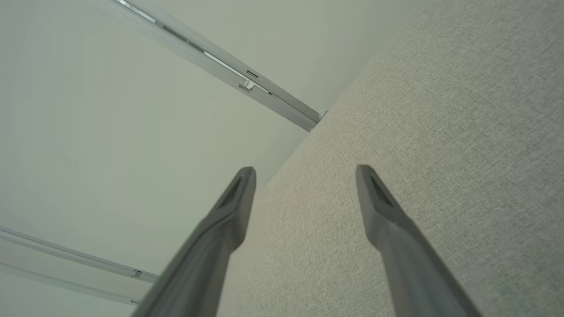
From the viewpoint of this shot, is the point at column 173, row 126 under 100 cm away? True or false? True.
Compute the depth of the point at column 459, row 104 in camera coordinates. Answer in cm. About 19.9 cm.
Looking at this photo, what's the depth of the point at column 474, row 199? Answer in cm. About 15.8 cm.
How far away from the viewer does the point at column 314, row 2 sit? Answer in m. About 0.608 m.
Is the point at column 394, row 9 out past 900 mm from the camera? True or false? False.
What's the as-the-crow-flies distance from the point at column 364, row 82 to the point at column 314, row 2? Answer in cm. About 36.8 cm.
